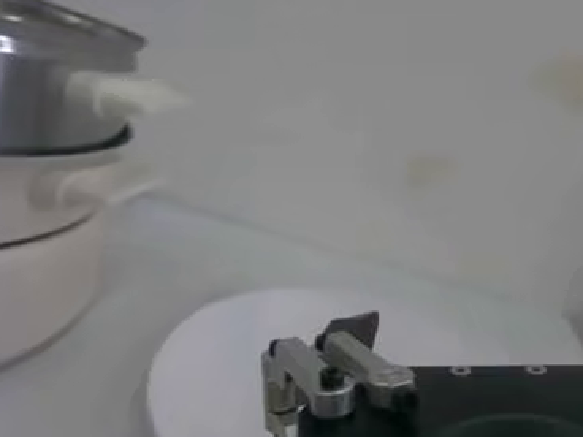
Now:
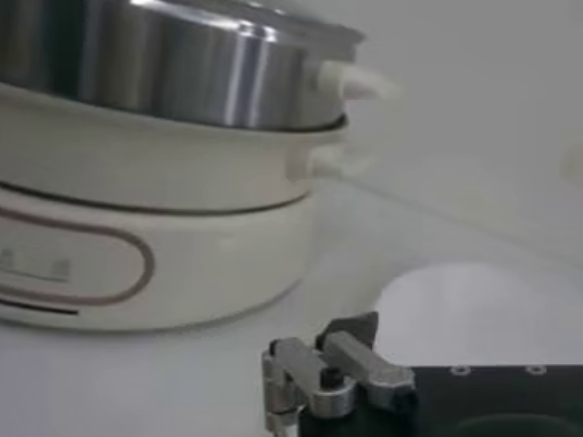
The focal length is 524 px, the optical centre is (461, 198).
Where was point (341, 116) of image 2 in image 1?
[122, 130]
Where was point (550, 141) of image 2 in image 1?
[392, 153]
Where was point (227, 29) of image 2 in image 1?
out of view
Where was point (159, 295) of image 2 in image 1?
out of view
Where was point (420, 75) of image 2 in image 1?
[253, 85]
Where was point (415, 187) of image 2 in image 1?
[252, 203]
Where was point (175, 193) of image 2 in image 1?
out of view
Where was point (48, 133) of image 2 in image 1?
out of view
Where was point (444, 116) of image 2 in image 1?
[280, 128]
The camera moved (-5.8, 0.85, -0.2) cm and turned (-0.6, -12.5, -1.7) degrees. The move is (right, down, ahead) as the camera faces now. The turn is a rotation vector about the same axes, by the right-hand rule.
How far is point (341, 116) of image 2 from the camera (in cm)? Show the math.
Same point in image 1: (122, 130)
Lens distortion: small
With the camera's turn undone = (122, 130) rotated by (0.6, 12.5, 1.7) degrees = (268, 124)
Shift in x = 268 - 341 = -73 px
Pixels from centre = 268 - 461 = -193 px
Depth = (focal length * move right - pixels from centre * move ahead) / shift = (524 * (-5.8) - (-193) * (-0.2)) / (-73) = (-3039.2 - 38.6) / (-73) = -3077.8 / (-73) = 42.2 cm
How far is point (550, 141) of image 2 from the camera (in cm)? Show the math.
Same point in image 1: (392, 153)
Lens distortion: small
With the camera's turn undone = (392, 153) rotated by (0.6, 12.5, 1.7) degrees = (508, 147)
Shift in x = 508 - 550 = -42 px
Pixels from centre = 508 - 461 = 47 px
Depth = (focal length * move right - pixels from centre * move ahead) / shift = (524 * (-5.8) - 47 * (-0.2)) / (-42) = (-3039.2 - (-9.4)) / (-42) = -3029.8 / (-42) = 72.1 cm
